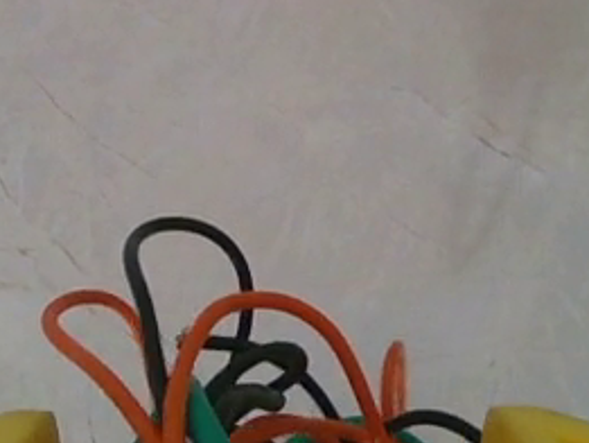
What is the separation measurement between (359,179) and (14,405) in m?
0.089

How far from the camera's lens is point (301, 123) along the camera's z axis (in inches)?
8.22

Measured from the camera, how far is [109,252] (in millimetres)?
203

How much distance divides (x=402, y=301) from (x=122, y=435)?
0.064 meters

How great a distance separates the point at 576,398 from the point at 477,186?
4.8 cm

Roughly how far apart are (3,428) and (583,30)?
6.63 inches

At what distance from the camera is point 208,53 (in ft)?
0.718

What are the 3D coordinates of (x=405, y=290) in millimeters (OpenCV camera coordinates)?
(23, 14, 191)

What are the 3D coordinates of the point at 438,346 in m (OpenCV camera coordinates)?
(0.029, 0.025, 0.186)

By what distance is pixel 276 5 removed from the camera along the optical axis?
0.222 meters

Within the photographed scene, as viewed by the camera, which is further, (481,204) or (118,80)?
(118,80)

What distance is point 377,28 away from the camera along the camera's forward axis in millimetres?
215

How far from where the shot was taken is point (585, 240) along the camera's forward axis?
190 mm

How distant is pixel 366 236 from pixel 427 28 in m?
0.055

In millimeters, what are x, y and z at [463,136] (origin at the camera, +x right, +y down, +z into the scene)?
(38, -20, 202)

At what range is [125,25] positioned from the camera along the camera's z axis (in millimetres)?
225

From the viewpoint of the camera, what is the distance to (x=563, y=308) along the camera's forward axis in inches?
7.32

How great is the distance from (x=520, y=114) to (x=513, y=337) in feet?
0.169

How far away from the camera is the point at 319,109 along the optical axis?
0.687ft
